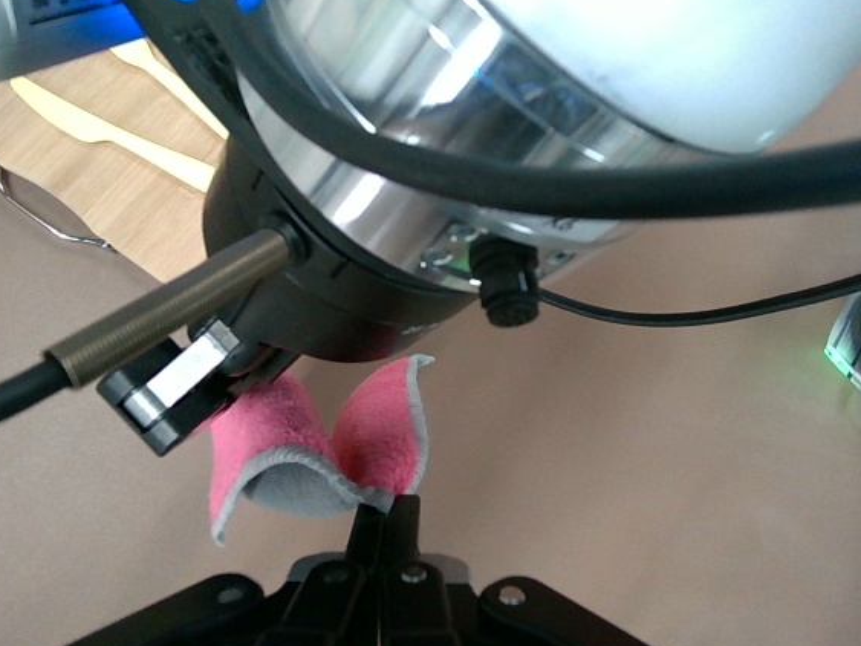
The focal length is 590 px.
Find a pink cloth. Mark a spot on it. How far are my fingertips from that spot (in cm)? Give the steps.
Where the fingertips would meet: pixel (388, 529), depth ≈ 16.4 cm
Pink cloth: pixel (276, 458), depth ≈ 17.4 cm
Forward = object depth − fingertip depth = 17.4 − 16.4 = 1.0 cm
Right of the fingertips ≈ -3.4 cm
Down from the fingertips ≈ -1.7 cm
Straight-line distance = √(forward² + right² + down²) = √(1.0² + (-3.4)² + (-1.7)²) = 3.9 cm
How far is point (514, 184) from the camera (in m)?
0.082
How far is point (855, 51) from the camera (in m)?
0.089
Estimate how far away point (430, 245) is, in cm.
11.8
